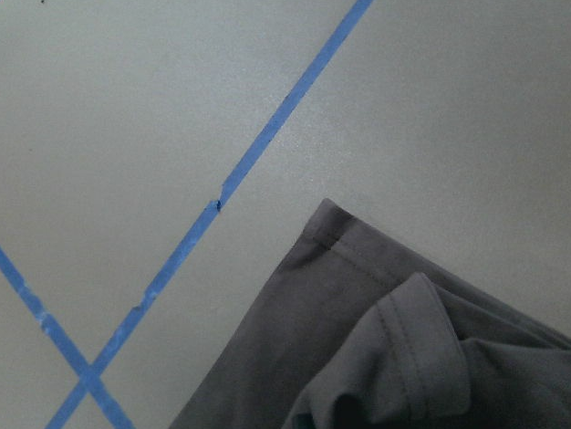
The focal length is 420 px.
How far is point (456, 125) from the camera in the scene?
21.6cm

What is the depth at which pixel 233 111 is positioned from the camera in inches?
10.84

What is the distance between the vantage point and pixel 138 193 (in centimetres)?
28.3

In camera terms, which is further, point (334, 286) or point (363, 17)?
point (363, 17)

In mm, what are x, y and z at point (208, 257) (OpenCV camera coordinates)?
(-45, 25, 245)

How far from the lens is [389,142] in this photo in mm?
226

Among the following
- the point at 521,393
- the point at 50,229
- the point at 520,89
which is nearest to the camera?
the point at 521,393

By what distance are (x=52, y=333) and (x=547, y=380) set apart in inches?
10.78

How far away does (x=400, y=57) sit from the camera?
0.791 feet

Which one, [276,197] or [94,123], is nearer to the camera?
[276,197]

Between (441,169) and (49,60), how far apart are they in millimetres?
356

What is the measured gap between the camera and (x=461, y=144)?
21.1 cm

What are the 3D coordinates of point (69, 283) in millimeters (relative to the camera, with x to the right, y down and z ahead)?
(-143, 46, 280)

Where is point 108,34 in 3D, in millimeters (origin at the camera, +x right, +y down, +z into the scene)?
(-151, -154, 358)

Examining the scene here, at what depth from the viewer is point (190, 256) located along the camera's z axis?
25.0 centimetres

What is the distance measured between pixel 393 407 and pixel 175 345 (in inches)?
5.01

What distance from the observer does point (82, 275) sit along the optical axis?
10.92 inches

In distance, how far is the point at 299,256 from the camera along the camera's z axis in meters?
0.22

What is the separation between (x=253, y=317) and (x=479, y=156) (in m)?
0.14

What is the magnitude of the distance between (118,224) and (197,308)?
0.09 metres

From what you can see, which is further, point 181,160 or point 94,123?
point 94,123

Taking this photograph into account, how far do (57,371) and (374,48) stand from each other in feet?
0.90

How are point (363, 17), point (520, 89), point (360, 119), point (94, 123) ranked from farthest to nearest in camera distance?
point (94, 123) > point (363, 17) > point (360, 119) > point (520, 89)
